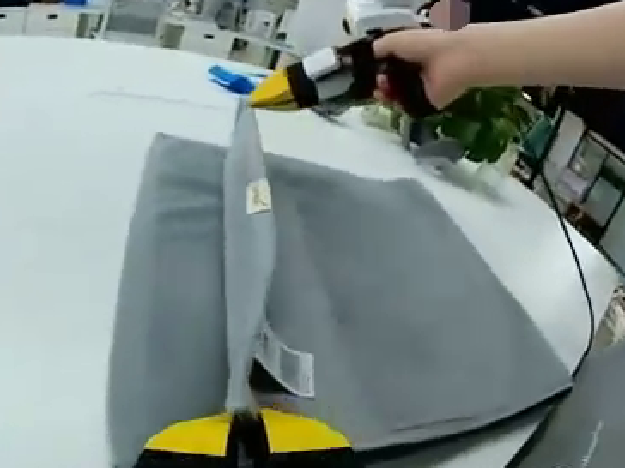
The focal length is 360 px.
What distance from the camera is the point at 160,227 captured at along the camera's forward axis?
229mm

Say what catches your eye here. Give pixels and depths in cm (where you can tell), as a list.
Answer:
- taut ridge (242, 244)
- potted plant (474, 126): 73.4 cm
- grey towel (411, 294): 28.6 cm

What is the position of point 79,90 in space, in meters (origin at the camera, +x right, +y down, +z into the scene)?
(-0.317, -0.209, 0.404)

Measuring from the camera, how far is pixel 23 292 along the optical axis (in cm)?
13.9

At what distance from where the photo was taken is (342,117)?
84.2 cm

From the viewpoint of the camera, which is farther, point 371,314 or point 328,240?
point 328,240

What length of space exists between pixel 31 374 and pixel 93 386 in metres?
0.029

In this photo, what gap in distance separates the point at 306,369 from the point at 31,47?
88.7 centimetres

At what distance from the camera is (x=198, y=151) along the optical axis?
13.86 inches

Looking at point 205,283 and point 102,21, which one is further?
point 102,21

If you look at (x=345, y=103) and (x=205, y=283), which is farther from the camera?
(x=345, y=103)

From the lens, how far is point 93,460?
98 mm

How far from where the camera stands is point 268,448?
8.0cm

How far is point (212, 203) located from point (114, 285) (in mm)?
120

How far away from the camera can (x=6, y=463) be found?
7.5 centimetres

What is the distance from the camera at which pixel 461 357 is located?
240 millimetres

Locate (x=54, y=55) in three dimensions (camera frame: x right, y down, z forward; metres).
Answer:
(-0.509, -0.378, 0.537)

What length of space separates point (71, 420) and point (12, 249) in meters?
0.113
